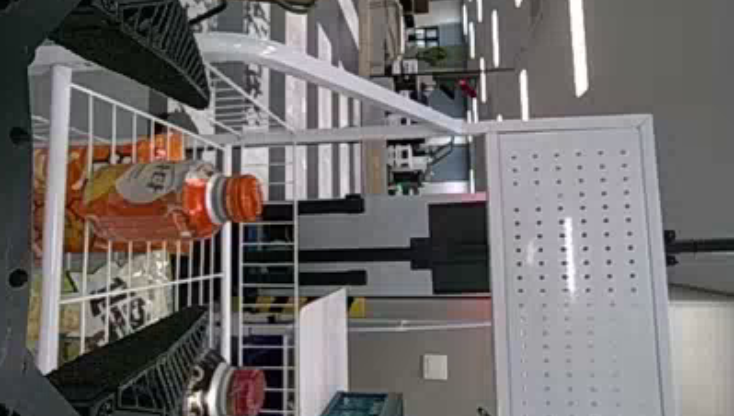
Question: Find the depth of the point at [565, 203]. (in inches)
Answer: Its depth is about 18.4 in.

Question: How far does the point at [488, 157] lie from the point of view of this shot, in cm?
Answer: The camera is 48.7 cm from the point at [488, 157].

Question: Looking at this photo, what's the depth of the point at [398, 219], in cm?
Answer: Approximately 215.4 cm.

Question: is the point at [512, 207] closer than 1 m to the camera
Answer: yes

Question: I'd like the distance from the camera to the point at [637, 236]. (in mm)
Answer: Depth: 456 mm.

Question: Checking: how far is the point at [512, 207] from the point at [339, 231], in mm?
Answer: Roughly 1762 mm in a straight line.

